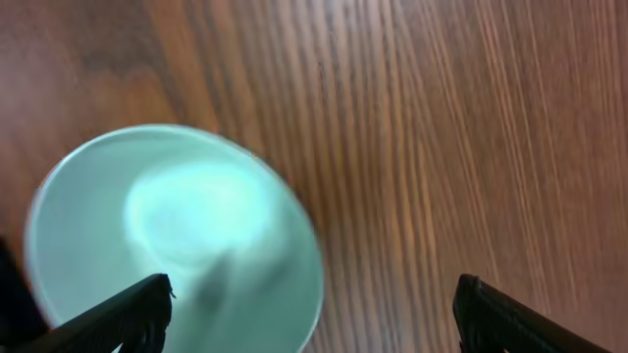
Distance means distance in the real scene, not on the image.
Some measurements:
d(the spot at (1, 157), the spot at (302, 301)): 18 centimetres
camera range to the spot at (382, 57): 15 centimetres
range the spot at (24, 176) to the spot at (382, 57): 20 centimetres
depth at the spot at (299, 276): 17 centimetres
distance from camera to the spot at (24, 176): 17 centimetres
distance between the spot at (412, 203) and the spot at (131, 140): 14 centimetres
